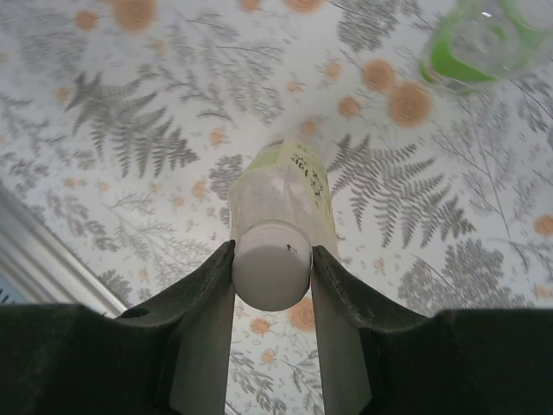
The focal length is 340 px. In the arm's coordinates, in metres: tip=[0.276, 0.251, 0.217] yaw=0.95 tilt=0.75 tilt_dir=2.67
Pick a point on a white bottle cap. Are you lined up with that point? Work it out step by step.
White bottle cap: pixel (272, 264)
Where the gripper would land, going straight down: (274, 249)
Offset right in the picture ≈ 0.002 m
Offset up in the picture ≈ -0.001 m
Picture right, in the arm's axes = (cos(yaw), sin(yaw)) = (cos(0.95), sin(0.95)) = (0.582, 0.813)
Picture up, in the arm's axes = (-sin(yaw), cos(yaw)) = (-0.813, 0.582)
Move = offset right × picture right + offset up × picture up = 0.002 × (0.582, 0.813) + (-0.001) × (-0.813, 0.582) = (0.002, 0.001) m
New position = tip + move = (0.276, 0.251) + (0.002, 0.001) = (0.278, 0.252) m
Length of the move = √(0.002² + 0.001²) = 0.002 m
Lined up (within 0.02 m)? 0.002 < 0.02, so yes
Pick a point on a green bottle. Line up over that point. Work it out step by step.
Green bottle: pixel (484, 44)
Where the gripper would land, going straight down: (274, 249)
Offset right in the picture ≈ 0.120 m
Offset up in the picture ≈ 0.114 m
Picture right, in the arm's axes = (cos(yaw), sin(yaw)) = (cos(0.95), sin(0.95)) = (0.582, 0.813)
Picture up, in the arm's axes = (-sin(yaw), cos(yaw)) = (-0.813, 0.582)
Move = offset right × picture right + offset up × picture up = 0.120 × (0.582, 0.813) + 0.114 × (-0.813, 0.582) = (-0.023, 0.164) m
New position = tip + move = (0.276, 0.251) + (-0.023, 0.164) = (0.253, 0.415) m
Length of the move = √((-0.023)² + 0.164²) = 0.166 m
Already lined up (within 0.02 m)? 0.166 ≥ 0.02, so no
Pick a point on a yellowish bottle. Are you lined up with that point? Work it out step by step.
Yellowish bottle: pixel (289, 185)
Where the gripper would land, going straight down: (274, 249)
Offset right in the picture ≈ 0.004 m
Offset up in the picture ≈ 0.027 m
Picture right, in the arm's axes = (cos(yaw), sin(yaw)) = (cos(0.95), sin(0.95)) = (0.582, 0.813)
Picture up, in the arm's axes = (-sin(yaw), cos(yaw)) = (-0.813, 0.582)
Move = offset right × picture right + offset up × picture up = 0.004 × (0.582, 0.813) + 0.027 × (-0.813, 0.582) = (-0.020, 0.019) m
New position = tip + move = (0.276, 0.251) + (-0.020, 0.019) = (0.256, 0.270) m
Length of the move = √((-0.020)² + 0.019²) = 0.028 m
Lined up (within 0.02 m)? 0.028 ≥ 0.02, so no
